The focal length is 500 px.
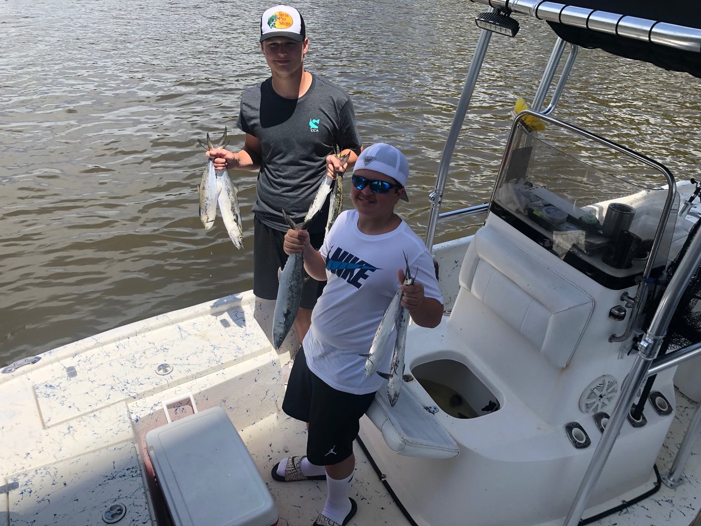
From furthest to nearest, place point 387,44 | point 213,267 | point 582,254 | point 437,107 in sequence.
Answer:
point 387,44, point 437,107, point 213,267, point 582,254

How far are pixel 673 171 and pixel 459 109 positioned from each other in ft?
26.7

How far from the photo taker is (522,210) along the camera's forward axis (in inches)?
106

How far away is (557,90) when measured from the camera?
322 cm

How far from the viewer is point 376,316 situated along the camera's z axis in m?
2.13

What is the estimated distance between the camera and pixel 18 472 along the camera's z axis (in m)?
2.27

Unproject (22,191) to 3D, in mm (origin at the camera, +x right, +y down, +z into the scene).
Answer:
(-4922, -1078, 7445)

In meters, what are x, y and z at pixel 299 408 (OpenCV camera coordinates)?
(-0.25, 0.73, 2.48)

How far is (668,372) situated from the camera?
2.76 metres

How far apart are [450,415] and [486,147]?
24.7 ft

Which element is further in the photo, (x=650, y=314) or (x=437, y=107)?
(x=437, y=107)

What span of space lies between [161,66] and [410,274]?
12.0 m

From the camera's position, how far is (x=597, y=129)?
1032 centimetres

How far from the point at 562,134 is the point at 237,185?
594cm

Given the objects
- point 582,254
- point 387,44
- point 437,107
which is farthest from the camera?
point 387,44

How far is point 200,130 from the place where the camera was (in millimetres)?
9273

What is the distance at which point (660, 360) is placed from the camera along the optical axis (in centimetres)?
208

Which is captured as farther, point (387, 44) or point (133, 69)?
point (387, 44)

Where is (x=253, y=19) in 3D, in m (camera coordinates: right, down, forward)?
(-3.10, -7.79, 15.88)

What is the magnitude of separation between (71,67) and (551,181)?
1206 centimetres

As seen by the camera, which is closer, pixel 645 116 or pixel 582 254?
pixel 582 254

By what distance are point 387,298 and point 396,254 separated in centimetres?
20

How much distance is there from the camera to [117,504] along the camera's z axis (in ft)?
6.70
